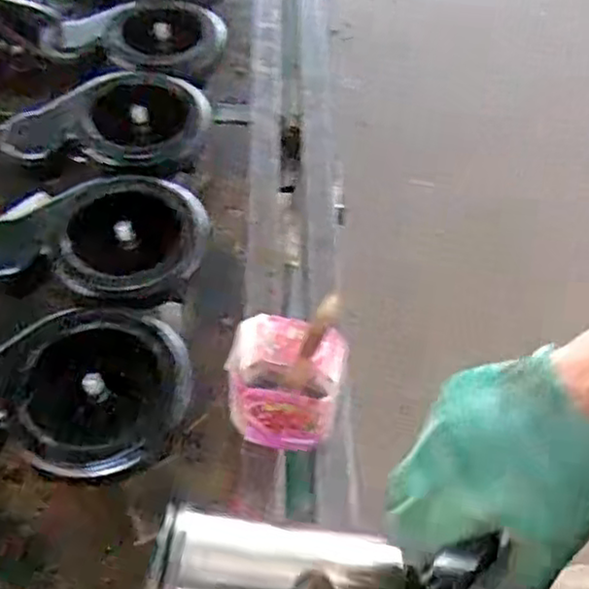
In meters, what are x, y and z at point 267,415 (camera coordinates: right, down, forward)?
(-0.021, 0.097, 0.570)

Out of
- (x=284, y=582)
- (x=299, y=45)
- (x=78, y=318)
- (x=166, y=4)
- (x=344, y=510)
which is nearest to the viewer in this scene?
(x=284, y=582)

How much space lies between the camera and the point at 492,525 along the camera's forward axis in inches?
13.62

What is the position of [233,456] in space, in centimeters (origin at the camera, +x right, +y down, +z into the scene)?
(-5.3, 14.1, 62.0)

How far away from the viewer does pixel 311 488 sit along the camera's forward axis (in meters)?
0.629

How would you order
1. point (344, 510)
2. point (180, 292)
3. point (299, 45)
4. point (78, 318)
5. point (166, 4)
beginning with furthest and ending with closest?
1. point (299, 45)
2. point (166, 4)
3. point (344, 510)
4. point (180, 292)
5. point (78, 318)

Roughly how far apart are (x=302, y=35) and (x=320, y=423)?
0.636 m

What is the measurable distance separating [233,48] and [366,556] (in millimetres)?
692

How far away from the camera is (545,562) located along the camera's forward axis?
34.7 cm

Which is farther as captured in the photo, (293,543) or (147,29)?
(147,29)

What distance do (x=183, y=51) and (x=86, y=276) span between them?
277 mm

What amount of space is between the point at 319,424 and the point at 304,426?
1.2cm

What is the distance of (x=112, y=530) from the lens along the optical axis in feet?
1.857

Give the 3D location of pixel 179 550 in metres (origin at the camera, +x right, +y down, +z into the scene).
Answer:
(-0.069, 0.153, 0.428)

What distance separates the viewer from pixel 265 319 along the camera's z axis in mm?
584

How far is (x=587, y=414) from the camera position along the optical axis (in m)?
0.334

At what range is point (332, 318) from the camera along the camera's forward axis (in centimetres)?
57.1

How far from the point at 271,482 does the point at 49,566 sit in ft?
0.613

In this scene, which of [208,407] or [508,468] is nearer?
[508,468]

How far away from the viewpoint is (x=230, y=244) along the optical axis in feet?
2.392

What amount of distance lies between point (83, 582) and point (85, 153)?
1.103ft

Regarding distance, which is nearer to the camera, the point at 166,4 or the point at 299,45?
the point at 166,4

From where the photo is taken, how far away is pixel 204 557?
429 millimetres
